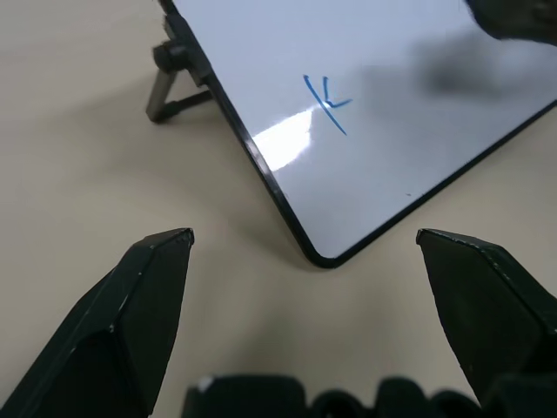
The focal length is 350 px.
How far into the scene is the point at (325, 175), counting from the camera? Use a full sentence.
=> Measured from the camera, the point at (325, 175) is 16.7 centimeters away.
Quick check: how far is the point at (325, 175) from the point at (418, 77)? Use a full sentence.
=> Measured point to point, the point at (325, 175) and the point at (418, 77) are 8.6 centimeters apart.
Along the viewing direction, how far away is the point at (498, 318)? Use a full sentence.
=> The range from the camera to the point at (498, 318) is 6.7 centimeters.
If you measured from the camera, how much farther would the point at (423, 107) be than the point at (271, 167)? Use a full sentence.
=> Along the optical axis, the point at (423, 107) is offset behind the point at (271, 167) by 3.5 centimeters.
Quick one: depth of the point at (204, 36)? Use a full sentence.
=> The range from the camera to the point at (204, 36) is 15.8 centimeters.
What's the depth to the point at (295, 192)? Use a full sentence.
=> In this image, the depth of the point at (295, 192) is roughly 16.0 centimeters.
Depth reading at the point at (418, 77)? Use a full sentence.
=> From the look of it, the point at (418, 77) is 19.5 centimeters from the camera.
